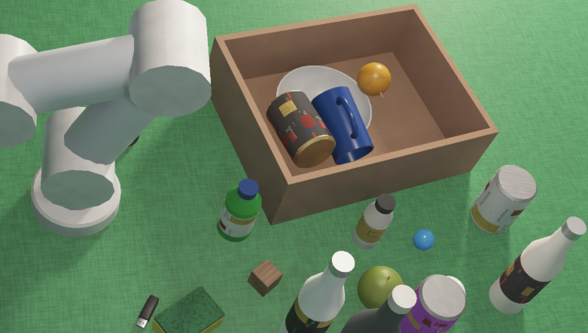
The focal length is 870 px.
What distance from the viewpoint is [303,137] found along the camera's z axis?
1.34 meters

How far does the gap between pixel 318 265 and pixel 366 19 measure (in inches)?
18.24

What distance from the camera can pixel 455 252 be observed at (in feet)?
4.74

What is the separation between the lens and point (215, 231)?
1.35 m

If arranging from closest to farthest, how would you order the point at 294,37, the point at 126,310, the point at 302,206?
the point at 126,310 → the point at 302,206 → the point at 294,37

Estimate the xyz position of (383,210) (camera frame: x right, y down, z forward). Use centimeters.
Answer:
(13.6, 6.7, 132.1)

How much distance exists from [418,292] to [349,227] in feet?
0.68

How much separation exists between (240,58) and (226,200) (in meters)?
0.30

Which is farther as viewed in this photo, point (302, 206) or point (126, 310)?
point (302, 206)

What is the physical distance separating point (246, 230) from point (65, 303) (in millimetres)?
287

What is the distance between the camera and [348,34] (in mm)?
1562

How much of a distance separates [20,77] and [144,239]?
1.148 feet

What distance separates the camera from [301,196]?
4.403ft

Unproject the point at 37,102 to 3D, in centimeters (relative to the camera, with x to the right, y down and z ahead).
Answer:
(-31.7, -7.9, 107.4)

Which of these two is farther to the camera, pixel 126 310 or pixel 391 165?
pixel 391 165

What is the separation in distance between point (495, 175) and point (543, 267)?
19.5 cm

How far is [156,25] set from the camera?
1.05 meters

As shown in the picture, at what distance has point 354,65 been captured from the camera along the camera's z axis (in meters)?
1.63

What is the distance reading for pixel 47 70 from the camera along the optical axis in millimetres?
1062

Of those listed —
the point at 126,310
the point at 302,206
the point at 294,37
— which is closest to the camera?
the point at 126,310

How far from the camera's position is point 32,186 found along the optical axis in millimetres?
1283

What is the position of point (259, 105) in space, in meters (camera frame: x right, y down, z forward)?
(-0.060, -0.107, 1.517)
